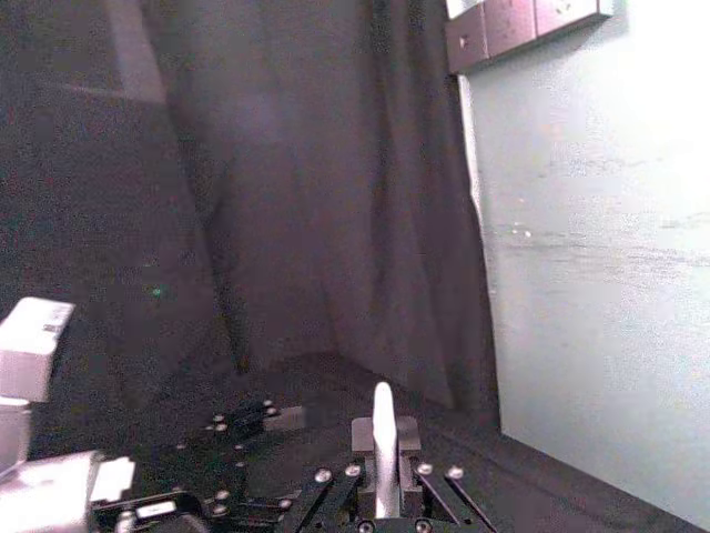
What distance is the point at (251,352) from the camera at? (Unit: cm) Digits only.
80.9
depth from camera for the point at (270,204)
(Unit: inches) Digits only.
30.4
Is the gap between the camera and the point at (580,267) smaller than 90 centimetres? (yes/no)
yes
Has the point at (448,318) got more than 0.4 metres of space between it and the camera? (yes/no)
yes
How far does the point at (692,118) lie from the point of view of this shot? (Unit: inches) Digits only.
21.1
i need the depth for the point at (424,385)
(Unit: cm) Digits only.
89.2
